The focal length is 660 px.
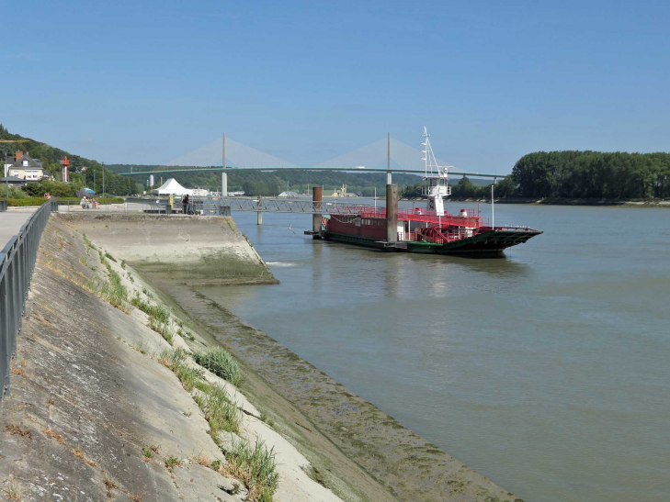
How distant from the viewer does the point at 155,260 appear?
29.4 m

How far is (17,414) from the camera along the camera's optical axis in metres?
5.38

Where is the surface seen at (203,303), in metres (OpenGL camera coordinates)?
(-4.44, -1.77, -22.44)

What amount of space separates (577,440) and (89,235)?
2436 cm

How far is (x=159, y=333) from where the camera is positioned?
42.0ft

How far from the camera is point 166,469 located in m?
5.88

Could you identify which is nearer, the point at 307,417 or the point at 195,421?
the point at 195,421

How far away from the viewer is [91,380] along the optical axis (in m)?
7.10

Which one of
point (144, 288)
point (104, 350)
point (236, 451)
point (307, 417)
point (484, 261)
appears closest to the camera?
point (236, 451)

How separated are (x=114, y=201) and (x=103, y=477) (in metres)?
65.6

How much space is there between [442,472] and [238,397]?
315cm

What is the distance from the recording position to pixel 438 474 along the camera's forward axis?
9.46 metres

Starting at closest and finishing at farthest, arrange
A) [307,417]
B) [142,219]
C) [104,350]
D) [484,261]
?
[104,350] → [307,417] → [142,219] → [484,261]

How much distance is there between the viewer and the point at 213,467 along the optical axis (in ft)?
21.2

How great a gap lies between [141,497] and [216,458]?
1.74m

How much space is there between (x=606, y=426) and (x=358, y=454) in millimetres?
5011

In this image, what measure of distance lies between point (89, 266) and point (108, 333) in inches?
360

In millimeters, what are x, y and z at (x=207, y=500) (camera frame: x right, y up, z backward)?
(-1094, -2140, -5680)

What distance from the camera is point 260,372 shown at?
14.1 metres

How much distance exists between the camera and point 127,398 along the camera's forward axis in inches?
280

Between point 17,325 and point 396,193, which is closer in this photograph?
point 17,325

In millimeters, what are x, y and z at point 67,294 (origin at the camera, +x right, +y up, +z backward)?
(-4481, -724, -11120)

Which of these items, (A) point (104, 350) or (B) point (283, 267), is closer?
(A) point (104, 350)
